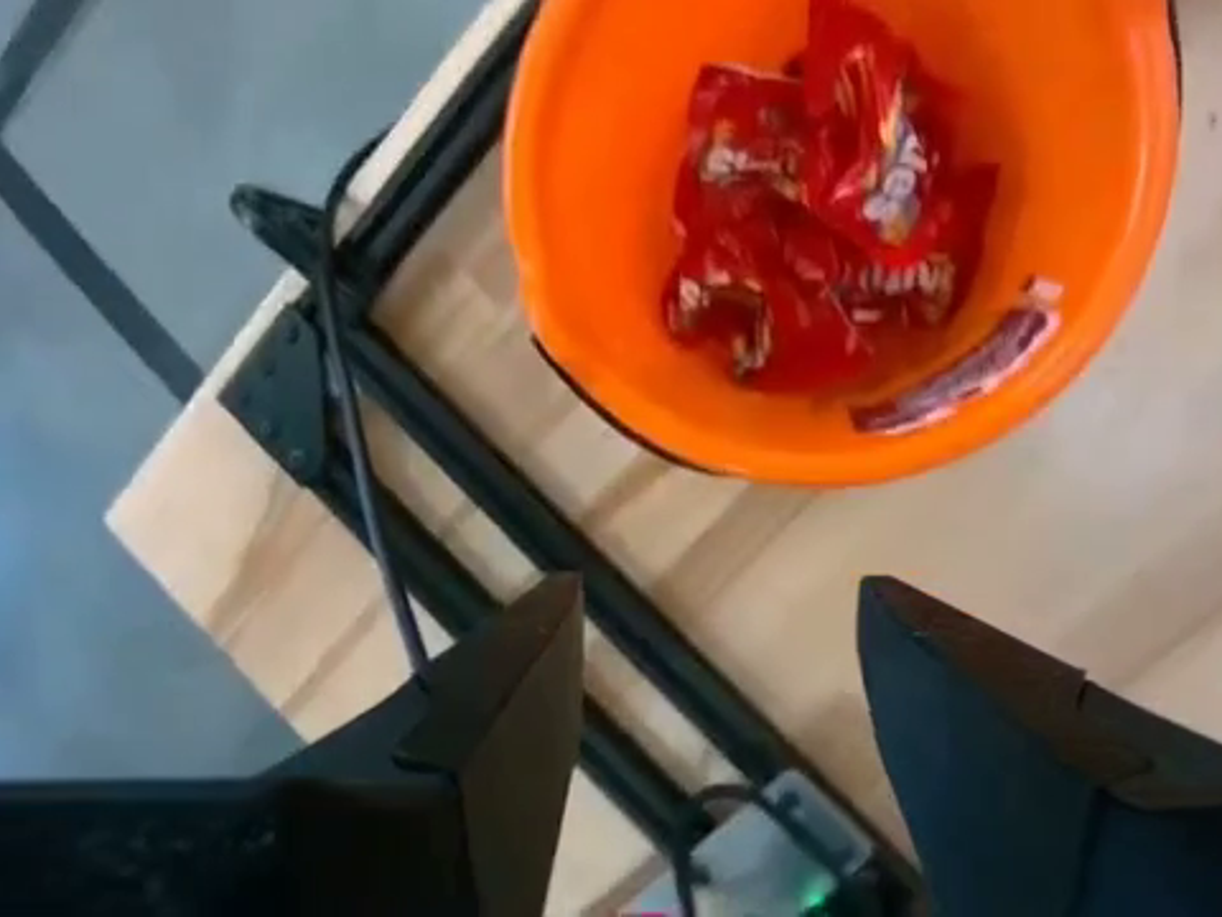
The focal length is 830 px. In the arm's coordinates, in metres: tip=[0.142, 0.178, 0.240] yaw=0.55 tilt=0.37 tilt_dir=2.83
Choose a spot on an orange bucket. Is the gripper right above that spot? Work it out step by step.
Orange bucket: pixel (594, 255)
Spot straight below the gripper: (818, 471)
Error right in the image: about -0.062 m
Error up in the image: about 0.073 m
Image right, in the arm's axes = (cos(yaw), sin(yaw)) = (cos(0.55), sin(0.55)) = (0.853, 0.523)
Image up, in the arm's axes = (-sin(yaw), cos(yaw)) = (-0.523, 0.853)
Move = error right * image right + error up * image up = -0.062 * (0.853, 0.523) + 0.073 * (-0.523, 0.853) = (-0.091, 0.030) m
Target = tip + move = (0.142, 0.178) + (-0.091, 0.030) = (0.051, 0.208) m
Distance to move = sqrt((-0.091)^2 + 0.030^2) = 0.096 m
Lined up (within 0.02 m)? 0.096 >= 0.02, so no
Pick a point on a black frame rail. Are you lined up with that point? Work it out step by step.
Black frame rail: pixel (467, 485)
Spot straight below the gripper: (818, 471)
Error right in the image: about -0.152 m
Error up in the image: about -0.007 m
Image right, in the arm's axes = (cos(yaw), sin(yaw)) = (cos(0.55), sin(0.55)) = (0.853, 0.523)
Image up, in the arm's axes = (-sin(yaw), cos(yaw)) = (-0.523, 0.853)
Move = error right * image right + error up * image up = -0.152 * (0.853, 0.523) + (-0.007) * (-0.523, 0.853) = (-0.126, -0.085) m
Target = tip + move = (0.142, 0.178) + (-0.126, -0.085) = (0.016, 0.093) m
Distance to move = sqrt((-0.126)^2 + (-0.085)^2) = 0.152 m
Lined up (within 0.02 m)? 0.152 >= 0.02, so no
